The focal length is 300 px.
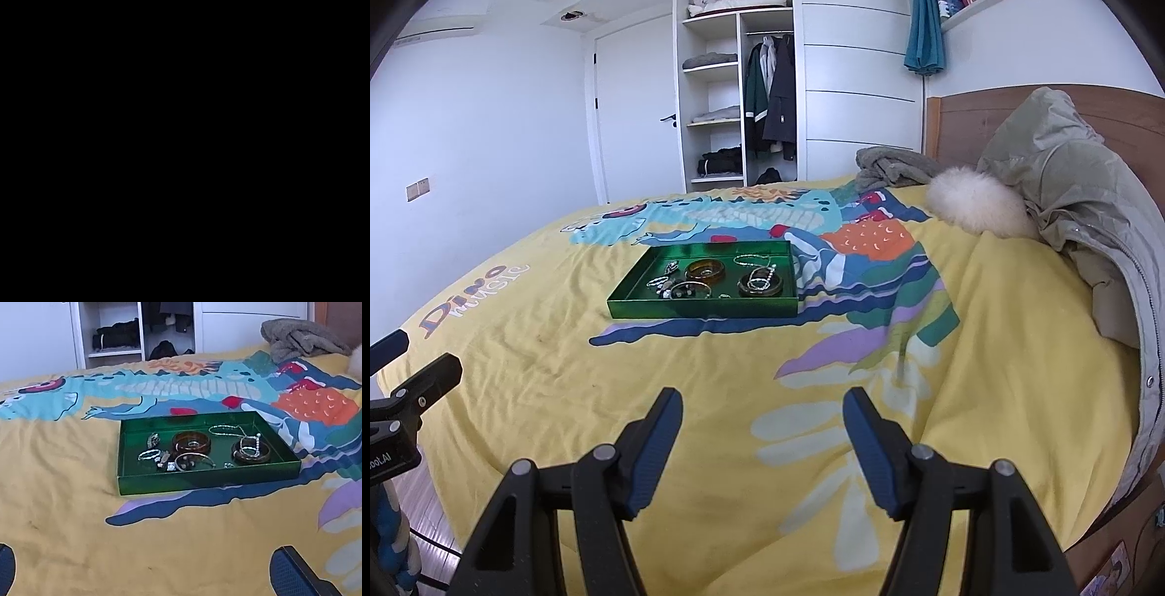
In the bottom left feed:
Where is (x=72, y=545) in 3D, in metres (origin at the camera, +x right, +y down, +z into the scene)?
(-0.138, 0.126, 0.357)

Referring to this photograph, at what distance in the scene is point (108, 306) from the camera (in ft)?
6.814

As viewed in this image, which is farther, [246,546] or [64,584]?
[246,546]

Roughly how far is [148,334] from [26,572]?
1812 mm

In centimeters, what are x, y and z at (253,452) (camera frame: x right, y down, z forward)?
(13.8, 0.6, 56.1)

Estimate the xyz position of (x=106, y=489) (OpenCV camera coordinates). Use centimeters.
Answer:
(-11.7, 6.4, 46.4)

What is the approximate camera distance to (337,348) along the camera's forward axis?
38.48 inches

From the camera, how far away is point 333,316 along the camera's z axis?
1.313 metres

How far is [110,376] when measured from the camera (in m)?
1.091

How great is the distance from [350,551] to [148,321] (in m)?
1.775

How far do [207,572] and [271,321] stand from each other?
1163 mm

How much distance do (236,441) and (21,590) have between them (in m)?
0.473

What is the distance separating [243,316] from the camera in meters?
1.688

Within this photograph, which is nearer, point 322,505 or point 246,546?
point 246,546

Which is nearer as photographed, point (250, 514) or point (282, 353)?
point (250, 514)

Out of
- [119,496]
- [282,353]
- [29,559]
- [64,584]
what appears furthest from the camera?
[282,353]

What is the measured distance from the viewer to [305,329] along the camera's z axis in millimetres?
1001

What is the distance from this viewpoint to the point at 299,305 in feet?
5.428

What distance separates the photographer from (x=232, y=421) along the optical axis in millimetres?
665

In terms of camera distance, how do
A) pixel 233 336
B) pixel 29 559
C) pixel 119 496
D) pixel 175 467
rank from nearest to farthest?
pixel 29 559, pixel 119 496, pixel 175 467, pixel 233 336

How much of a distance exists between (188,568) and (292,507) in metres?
0.188

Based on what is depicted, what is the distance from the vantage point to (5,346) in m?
2.199

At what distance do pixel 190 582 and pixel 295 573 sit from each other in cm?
24.2
